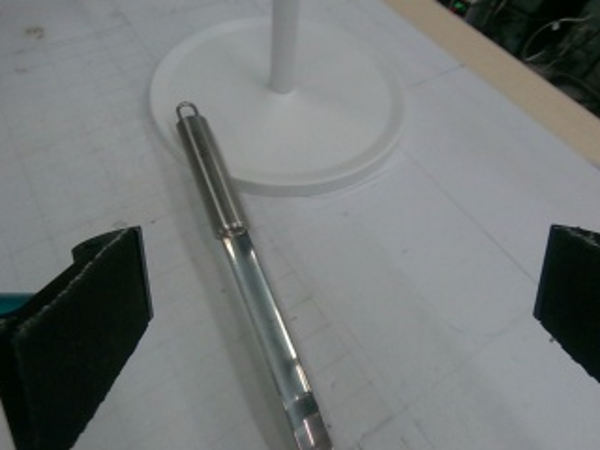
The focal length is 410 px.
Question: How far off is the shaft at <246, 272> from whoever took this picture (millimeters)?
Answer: 237 mm

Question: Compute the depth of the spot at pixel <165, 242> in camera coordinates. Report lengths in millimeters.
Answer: 258 mm

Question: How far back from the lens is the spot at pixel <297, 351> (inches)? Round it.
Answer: 9 in

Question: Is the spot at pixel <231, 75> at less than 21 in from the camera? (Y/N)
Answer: Y

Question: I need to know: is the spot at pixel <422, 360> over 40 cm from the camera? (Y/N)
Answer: N

